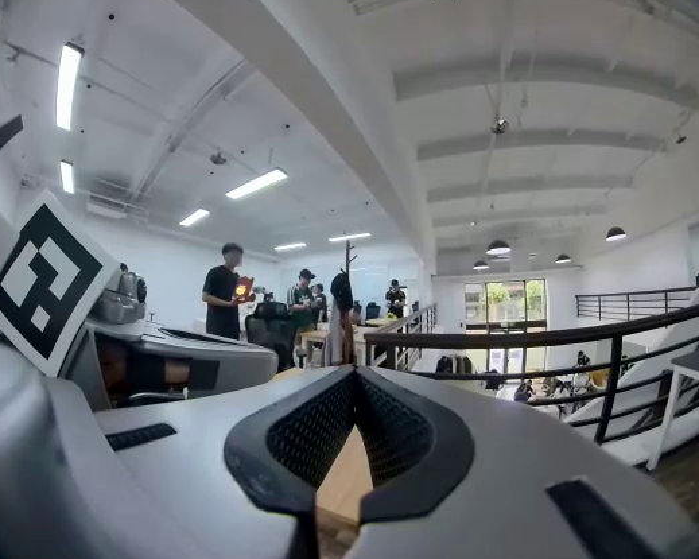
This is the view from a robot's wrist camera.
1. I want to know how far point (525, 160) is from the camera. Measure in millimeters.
It's 2646 mm away.
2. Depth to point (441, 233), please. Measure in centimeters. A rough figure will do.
589 cm.
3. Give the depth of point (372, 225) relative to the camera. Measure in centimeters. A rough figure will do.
Around 568 cm.
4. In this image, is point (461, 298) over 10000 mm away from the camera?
no
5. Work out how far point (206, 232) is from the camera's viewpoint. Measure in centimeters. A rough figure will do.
It's about 492 cm away.
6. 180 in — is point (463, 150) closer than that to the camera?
yes
